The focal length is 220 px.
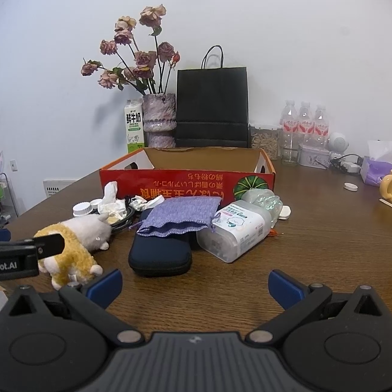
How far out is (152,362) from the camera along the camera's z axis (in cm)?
4.1

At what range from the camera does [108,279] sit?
109 mm

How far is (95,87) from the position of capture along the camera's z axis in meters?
0.925

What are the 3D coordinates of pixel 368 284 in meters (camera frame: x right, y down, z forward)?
(0.214, 0.103, 0.200)

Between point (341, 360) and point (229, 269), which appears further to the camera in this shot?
point (229, 269)

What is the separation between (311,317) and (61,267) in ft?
0.723

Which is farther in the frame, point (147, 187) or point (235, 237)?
point (147, 187)

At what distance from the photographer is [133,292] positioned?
0.219m

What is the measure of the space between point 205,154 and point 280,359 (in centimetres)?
56.8

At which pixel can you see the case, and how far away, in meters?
(159,256), 0.238 meters

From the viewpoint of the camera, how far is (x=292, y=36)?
641 millimetres

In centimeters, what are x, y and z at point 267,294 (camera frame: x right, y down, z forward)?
(7.5, 10.2, 21.1)

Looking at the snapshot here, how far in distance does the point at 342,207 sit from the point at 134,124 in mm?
774

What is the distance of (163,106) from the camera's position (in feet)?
2.542

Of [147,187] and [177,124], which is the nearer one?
[147,187]

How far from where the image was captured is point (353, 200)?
1.405 ft

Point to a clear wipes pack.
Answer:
(235, 232)

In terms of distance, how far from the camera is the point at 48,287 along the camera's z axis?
21.6 cm

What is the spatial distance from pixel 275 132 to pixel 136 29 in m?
0.752
